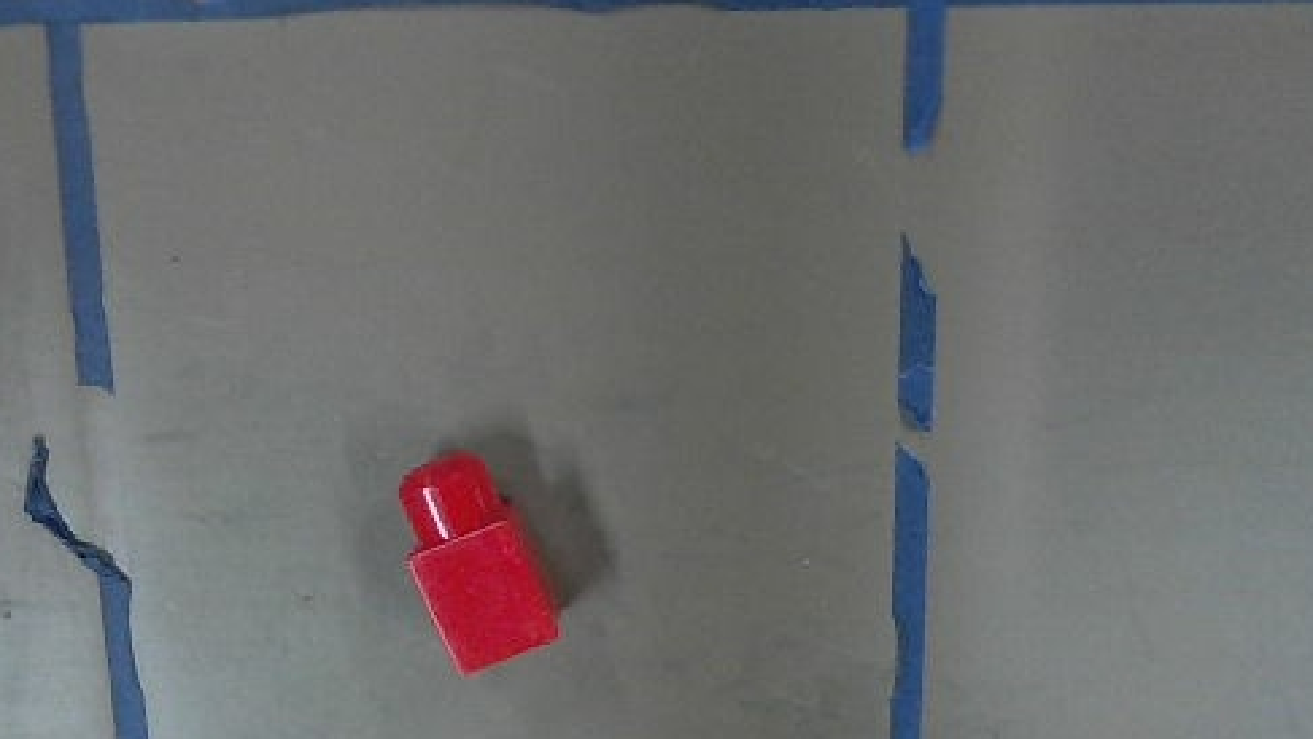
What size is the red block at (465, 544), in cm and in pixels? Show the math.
Real size ~ 5.9 cm
Edge pixels: (430, 462), (513, 657)
Apparent size = sqrt((513 - 430)**2 + (657 - 462)**2) = 212 px
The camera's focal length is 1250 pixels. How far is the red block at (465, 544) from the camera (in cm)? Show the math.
Distance from the camera = focal length * real size / apparent size = 1250 * 5.9 / 212 = 34.8 cm
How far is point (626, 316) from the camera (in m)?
0.358
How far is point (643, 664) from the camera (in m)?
0.381
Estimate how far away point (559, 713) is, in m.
0.385
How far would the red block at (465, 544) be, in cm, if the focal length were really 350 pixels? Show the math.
Distance from the camera = focal length * real size / apparent size = 350 * 5.9 / 212 = 9.7 cm
